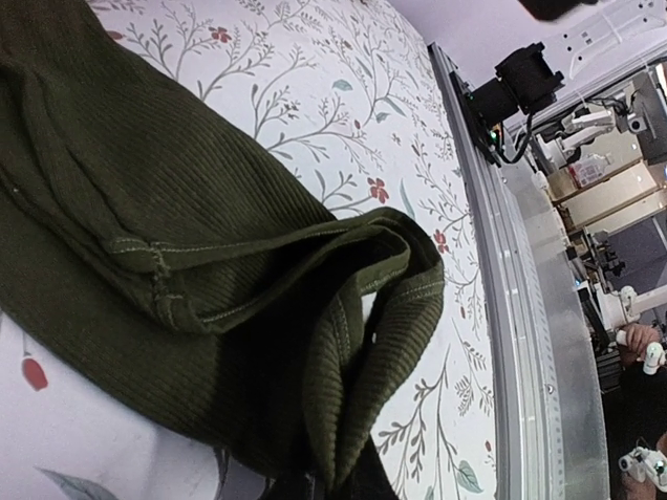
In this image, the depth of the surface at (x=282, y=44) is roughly 19.4 cm.
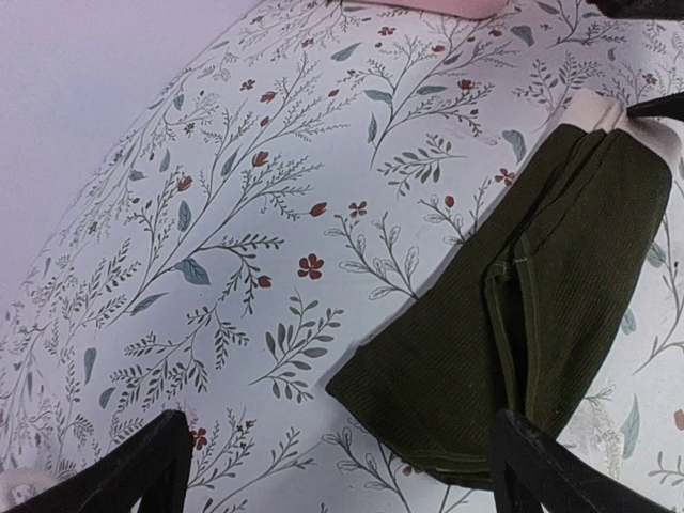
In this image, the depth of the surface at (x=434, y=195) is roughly 21.1 cm.
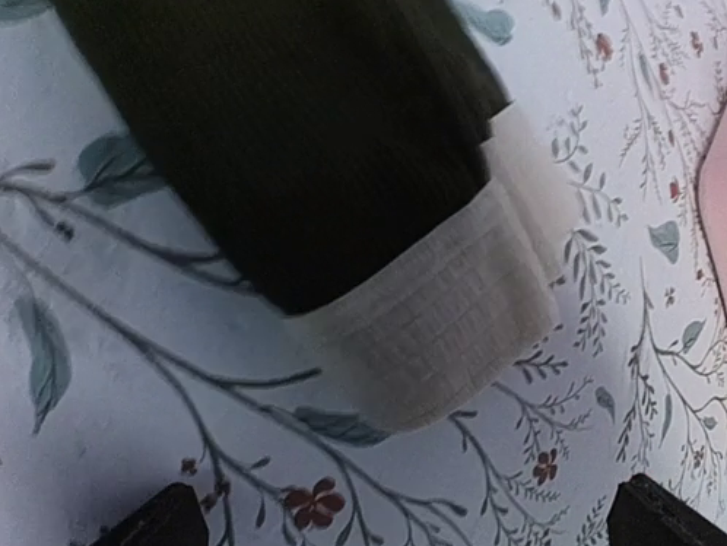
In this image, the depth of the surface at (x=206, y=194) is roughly 8.4 cm.
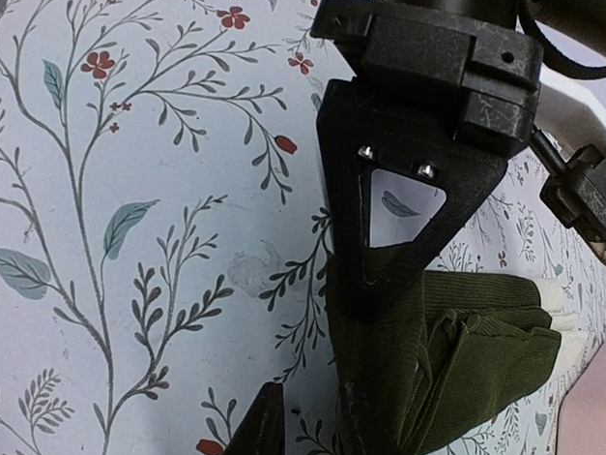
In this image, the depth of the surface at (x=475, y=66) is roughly 6.6 cm.
